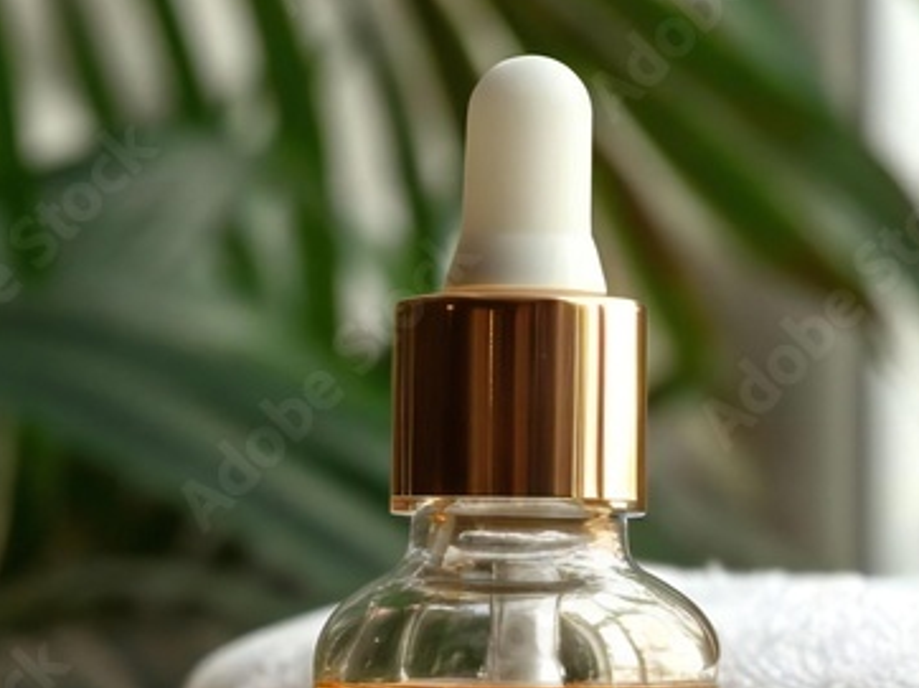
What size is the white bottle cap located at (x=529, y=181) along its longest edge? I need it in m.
Approximately 0.020 m.
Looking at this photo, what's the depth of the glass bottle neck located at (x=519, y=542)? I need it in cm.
Approximately 33.7 cm.
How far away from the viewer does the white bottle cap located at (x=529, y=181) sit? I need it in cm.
The white bottle cap located at (x=529, y=181) sits about 32.7 cm away.
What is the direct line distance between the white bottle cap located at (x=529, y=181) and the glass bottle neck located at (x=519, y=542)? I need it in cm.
About 3.2 cm.
